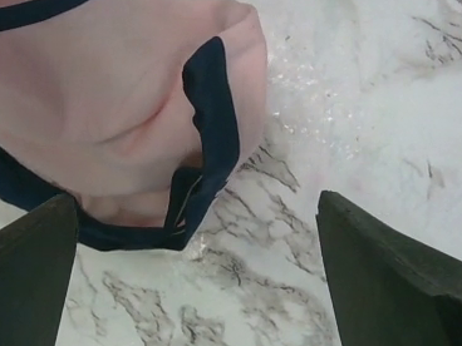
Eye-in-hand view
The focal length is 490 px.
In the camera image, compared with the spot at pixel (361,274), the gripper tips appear higher.
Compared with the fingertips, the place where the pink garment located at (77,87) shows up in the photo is higher.
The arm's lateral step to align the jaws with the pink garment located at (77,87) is 5 cm to the left.
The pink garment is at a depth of 19 cm.
